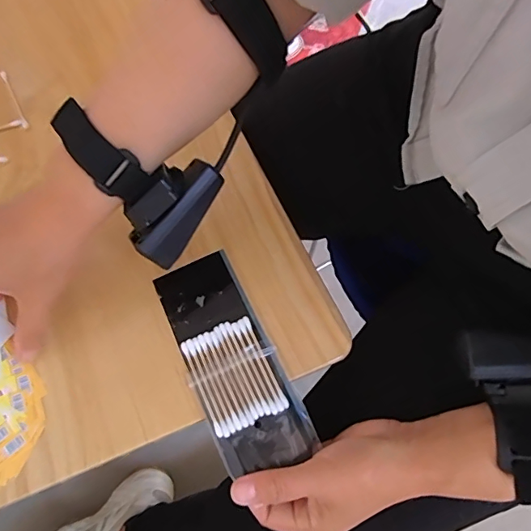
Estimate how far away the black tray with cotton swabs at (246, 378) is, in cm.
33.7
